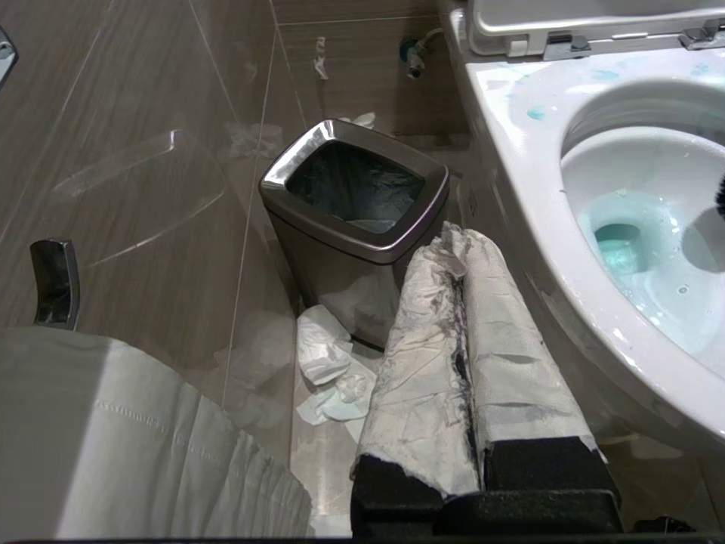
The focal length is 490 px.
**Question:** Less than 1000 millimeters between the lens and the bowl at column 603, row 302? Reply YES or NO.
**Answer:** YES

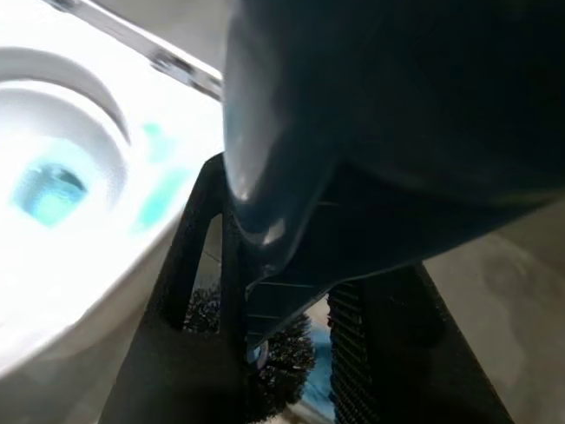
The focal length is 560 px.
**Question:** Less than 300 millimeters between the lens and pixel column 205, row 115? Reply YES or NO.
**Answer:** NO

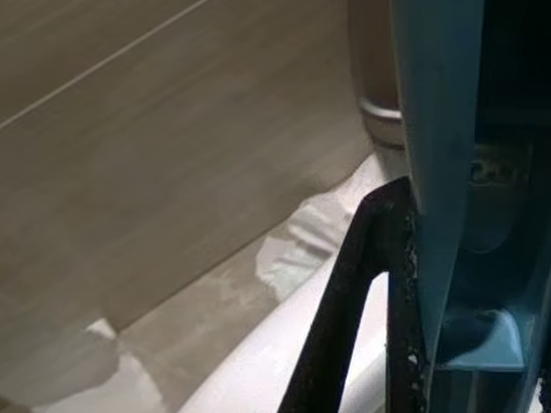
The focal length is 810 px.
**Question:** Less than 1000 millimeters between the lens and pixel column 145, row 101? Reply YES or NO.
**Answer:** YES

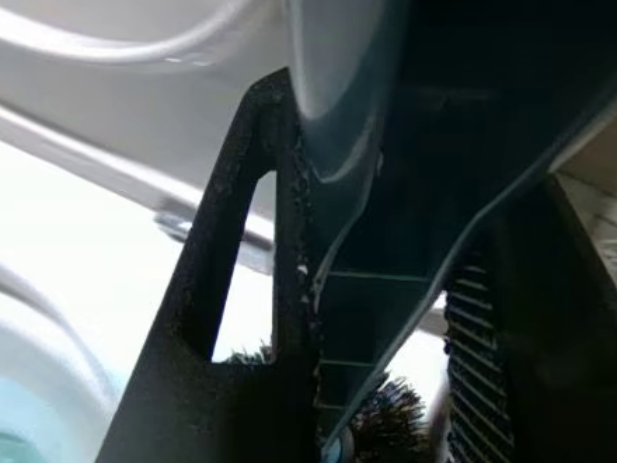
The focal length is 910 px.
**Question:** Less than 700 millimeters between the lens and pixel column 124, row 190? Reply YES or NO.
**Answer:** YES

